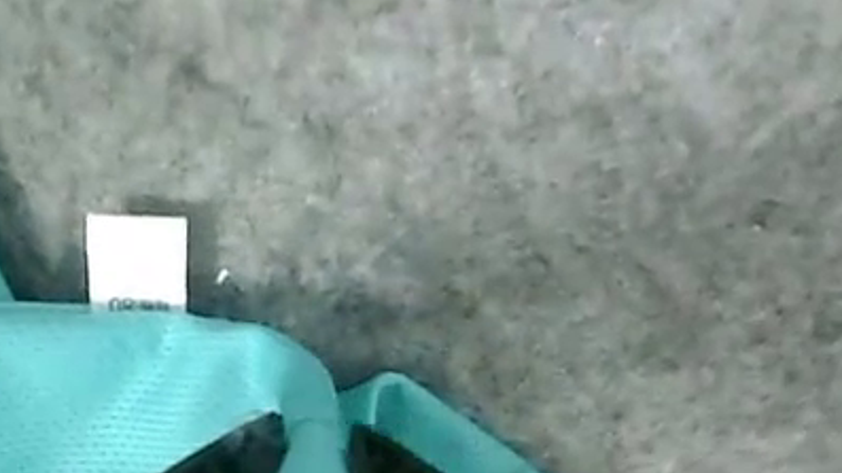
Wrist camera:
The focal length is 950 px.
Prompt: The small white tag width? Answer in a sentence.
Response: The breadth of the small white tag is about 0.6 in.

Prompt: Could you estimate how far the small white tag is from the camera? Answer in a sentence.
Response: The camera is separated from the small white tag by 5.3 in.

